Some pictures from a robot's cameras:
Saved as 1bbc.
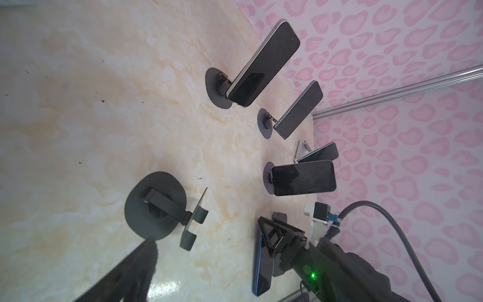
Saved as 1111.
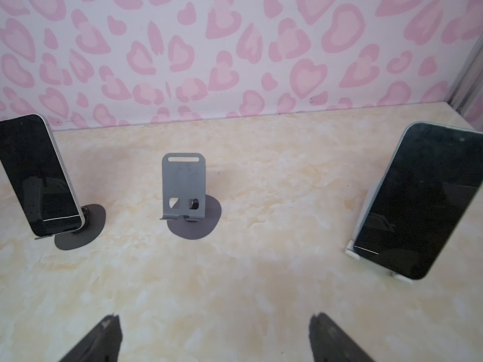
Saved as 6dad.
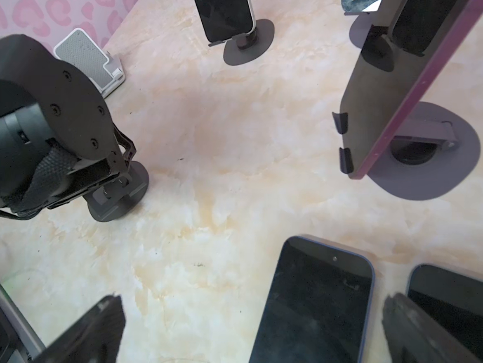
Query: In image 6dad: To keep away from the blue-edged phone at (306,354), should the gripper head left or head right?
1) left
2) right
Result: 1)
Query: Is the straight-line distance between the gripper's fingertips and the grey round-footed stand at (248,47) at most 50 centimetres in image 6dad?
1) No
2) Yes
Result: 2)
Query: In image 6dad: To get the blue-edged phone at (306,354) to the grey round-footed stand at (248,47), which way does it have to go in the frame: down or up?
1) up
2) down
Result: 1)
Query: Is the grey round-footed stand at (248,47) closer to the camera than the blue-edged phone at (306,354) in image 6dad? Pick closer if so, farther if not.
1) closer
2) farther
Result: 2)
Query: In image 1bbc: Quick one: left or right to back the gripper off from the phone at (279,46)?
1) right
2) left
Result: 2)
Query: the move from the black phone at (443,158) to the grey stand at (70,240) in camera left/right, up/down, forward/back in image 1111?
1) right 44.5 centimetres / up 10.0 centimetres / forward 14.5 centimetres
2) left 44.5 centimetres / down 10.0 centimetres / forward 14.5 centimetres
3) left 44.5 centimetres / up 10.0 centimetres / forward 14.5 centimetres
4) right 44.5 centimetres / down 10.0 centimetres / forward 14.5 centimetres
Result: 2)
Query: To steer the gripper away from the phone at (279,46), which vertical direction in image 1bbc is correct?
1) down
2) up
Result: 1)
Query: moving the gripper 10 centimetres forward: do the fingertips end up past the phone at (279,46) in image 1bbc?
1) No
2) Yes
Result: 1)
